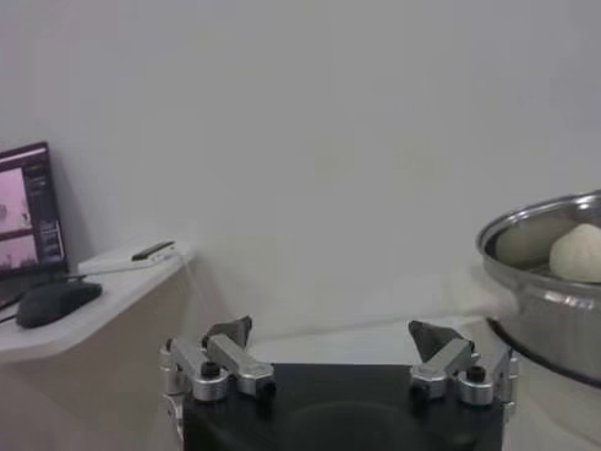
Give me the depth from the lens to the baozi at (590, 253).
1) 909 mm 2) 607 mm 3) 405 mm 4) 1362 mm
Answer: 3) 405 mm
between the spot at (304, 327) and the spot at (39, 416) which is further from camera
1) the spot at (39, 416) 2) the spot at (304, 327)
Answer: 1) the spot at (39, 416)
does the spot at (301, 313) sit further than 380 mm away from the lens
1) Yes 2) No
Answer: 1) Yes
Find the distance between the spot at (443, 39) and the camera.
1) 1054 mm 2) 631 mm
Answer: 2) 631 mm
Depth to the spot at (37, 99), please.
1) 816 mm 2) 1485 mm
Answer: 1) 816 mm
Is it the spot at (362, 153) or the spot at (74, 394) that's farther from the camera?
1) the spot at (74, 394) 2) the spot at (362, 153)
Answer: 1) the spot at (74, 394)
